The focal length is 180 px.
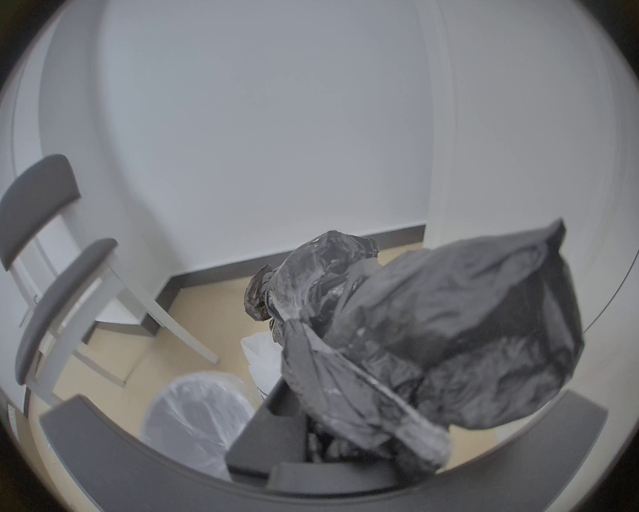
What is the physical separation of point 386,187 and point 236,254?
24.49 inches

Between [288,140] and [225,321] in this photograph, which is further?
[225,321]

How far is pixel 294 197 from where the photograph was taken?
564 millimetres

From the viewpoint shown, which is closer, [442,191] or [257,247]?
[442,191]

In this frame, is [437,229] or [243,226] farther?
[243,226]

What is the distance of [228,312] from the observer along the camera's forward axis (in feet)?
1.996

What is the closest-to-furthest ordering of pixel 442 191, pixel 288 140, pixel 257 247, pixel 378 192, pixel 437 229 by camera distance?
pixel 442 191, pixel 437 229, pixel 288 140, pixel 378 192, pixel 257 247

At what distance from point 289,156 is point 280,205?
16.3 centimetres

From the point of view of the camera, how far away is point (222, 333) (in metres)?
0.536

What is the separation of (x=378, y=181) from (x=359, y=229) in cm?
18.6

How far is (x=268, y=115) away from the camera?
406mm

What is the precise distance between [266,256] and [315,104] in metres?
0.551

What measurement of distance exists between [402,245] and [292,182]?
0.500 meters

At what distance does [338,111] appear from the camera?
413 mm

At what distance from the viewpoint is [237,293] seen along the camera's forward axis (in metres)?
0.682

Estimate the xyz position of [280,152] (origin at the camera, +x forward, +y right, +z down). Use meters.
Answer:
(0.475, -0.117, -0.306)

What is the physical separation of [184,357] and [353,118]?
931 millimetres

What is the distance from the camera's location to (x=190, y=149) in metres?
0.430

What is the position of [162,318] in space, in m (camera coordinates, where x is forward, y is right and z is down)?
(0.309, -0.360, 0.143)

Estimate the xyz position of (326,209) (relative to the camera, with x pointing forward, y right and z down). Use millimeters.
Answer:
(597, 25, -159)

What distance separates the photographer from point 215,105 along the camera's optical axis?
0.366 meters

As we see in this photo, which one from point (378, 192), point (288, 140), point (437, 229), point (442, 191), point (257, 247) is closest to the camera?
point (442, 191)

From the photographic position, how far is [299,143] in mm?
463
